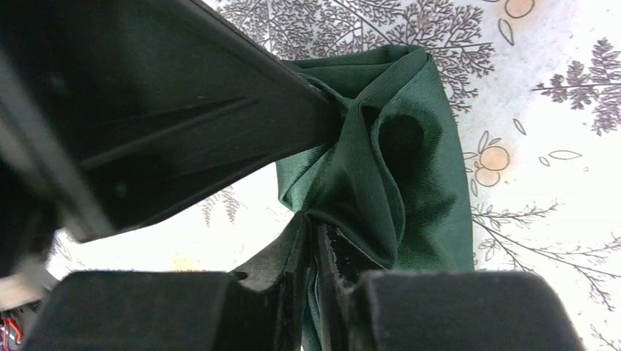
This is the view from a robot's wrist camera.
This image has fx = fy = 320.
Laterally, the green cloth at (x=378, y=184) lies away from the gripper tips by 2.3 cm right.
